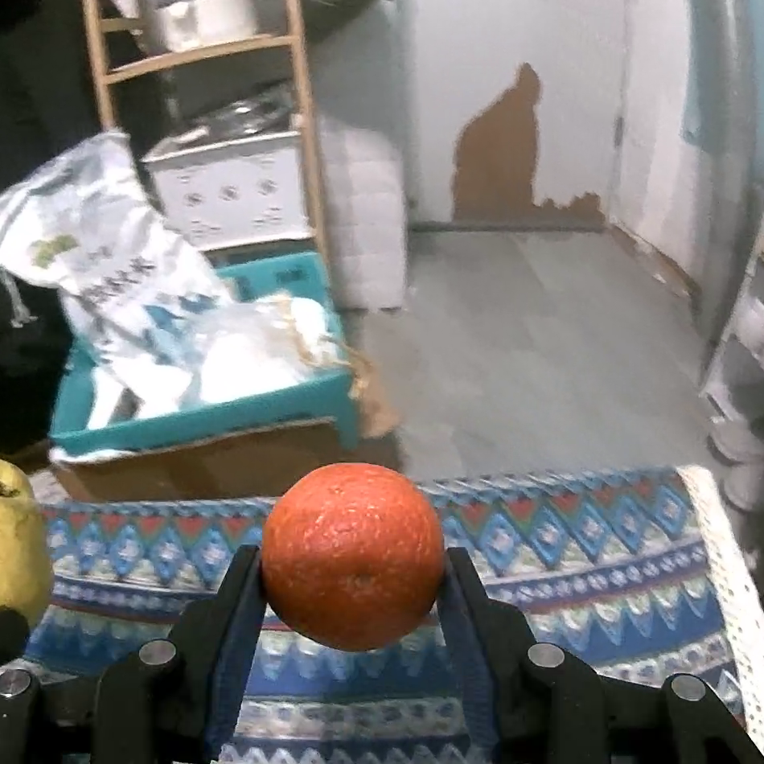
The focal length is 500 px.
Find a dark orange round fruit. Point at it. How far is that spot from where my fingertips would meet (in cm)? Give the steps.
Where the fingertips would meet: pixel (354, 573), depth ≈ 12.9 cm
Dark orange round fruit: pixel (351, 553), depth ≈ 10.0 cm
Ahead = object depth - fingertip depth = 10.0 - 12.9 = -2.9 cm
Right of the fingertips ≈ -0.1 cm
Down from the fingertips ≈ -1.2 cm
Distance = √(ahead² + right² + down²) = √((-2.9)² + (-0.1)² + (-1.2)²) = 3.1 cm
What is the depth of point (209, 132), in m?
0.66
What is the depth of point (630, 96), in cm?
112.4
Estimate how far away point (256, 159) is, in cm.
59.9
